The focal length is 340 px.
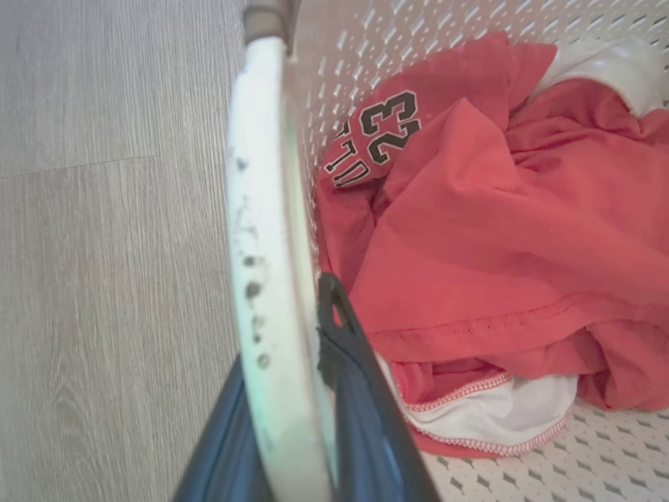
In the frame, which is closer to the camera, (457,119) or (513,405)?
(457,119)

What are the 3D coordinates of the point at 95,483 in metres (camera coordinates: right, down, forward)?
(-0.222, 0.218, 0.301)

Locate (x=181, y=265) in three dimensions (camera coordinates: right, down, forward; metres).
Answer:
(-0.151, 0.014, 0.326)

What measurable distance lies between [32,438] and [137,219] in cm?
23.0

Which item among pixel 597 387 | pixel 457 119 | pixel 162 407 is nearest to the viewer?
pixel 457 119

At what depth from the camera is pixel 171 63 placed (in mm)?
350

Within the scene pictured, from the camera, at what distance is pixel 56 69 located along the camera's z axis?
33.7 centimetres

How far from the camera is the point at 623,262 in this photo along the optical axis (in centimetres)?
13.3

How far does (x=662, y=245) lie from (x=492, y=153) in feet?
0.335

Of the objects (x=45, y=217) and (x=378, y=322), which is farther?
(x=45, y=217)

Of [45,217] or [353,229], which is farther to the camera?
[45,217]

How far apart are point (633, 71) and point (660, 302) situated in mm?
125

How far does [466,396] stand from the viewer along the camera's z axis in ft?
0.550

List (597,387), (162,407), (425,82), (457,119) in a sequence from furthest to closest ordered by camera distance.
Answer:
1. (162,407)
2. (597,387)
3. (425,82)
4. (457,119)

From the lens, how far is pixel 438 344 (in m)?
0.154

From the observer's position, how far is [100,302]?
1.036ft

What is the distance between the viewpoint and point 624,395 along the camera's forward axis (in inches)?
6.89

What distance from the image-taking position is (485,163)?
0.441 ft

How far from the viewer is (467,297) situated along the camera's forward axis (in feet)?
0.496

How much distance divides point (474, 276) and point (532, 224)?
33 millimetres

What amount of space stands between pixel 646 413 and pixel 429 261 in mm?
160

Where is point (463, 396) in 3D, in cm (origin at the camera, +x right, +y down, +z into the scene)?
(6.1, 6.9, 16.7)

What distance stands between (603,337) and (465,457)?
87 mm
